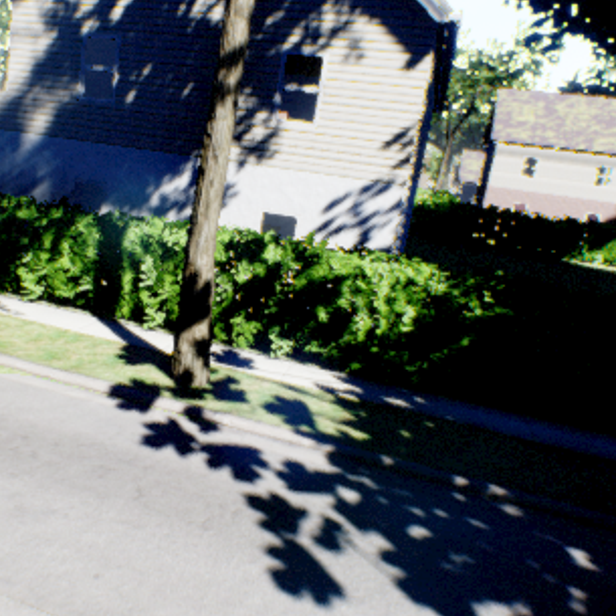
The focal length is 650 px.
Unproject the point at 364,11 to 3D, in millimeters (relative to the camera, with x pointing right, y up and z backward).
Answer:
(1066, 6278, -13947)

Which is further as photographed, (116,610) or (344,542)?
(344,542)

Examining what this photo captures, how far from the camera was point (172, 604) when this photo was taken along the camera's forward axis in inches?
213

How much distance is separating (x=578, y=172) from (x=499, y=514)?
4900 centimetres

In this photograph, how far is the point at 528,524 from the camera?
8.26 m

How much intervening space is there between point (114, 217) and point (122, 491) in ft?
26.8

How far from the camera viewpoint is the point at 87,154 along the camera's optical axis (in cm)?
1554

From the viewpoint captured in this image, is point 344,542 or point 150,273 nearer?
point 344,542

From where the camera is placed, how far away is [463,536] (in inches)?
301

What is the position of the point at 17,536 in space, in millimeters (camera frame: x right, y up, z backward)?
(-2774, -2161, -5769)

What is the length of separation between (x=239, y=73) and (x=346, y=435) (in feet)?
17.7

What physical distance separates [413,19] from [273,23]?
2.93 metres

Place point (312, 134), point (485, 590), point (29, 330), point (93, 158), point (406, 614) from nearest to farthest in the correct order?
point (406, 614), point (485, 590), point (29, 330), point (312, 134), point (93, 158)

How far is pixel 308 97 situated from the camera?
2418cm

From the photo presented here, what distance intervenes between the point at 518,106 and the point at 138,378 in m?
52.1

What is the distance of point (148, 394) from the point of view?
9.41 metres

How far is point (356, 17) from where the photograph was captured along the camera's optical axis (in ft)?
45.9

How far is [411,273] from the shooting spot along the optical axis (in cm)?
1189

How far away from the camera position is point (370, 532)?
23.9 feet

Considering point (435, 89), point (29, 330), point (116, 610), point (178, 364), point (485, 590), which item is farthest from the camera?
point (435, 89)

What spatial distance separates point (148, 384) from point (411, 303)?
4.81 meters

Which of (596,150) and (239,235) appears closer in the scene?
(239,235)

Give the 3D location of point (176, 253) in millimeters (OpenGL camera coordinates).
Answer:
(-2623, 1084, -12326)
